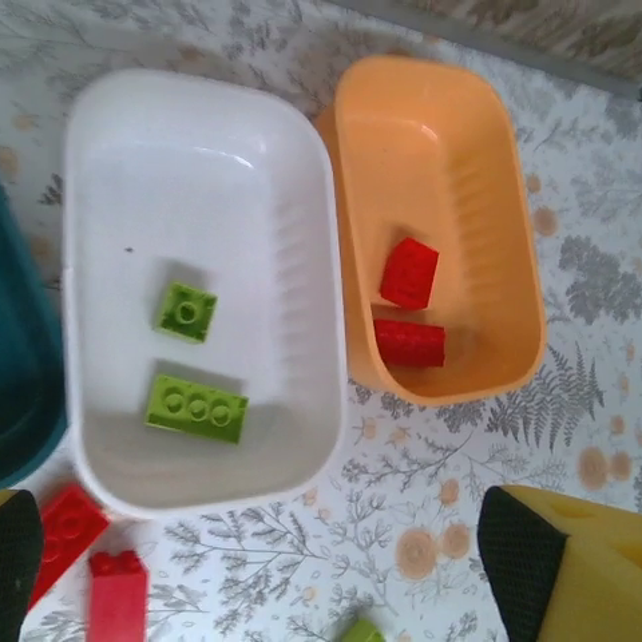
<question>Which object is physically larger, the green lego @ [183, 407] or the white container @ [198, 179]?</question>
<answer>white container</answer>
<question>Do you know how wide the green lego @ [183, 407] is (centimetres)? Number only.</question>
<answer>3</answer>
<question>What depth would a depth sensor at the camera report for the white container @ [198, 179] (centimetres)? Number only.</question>
<answer>36</answer>
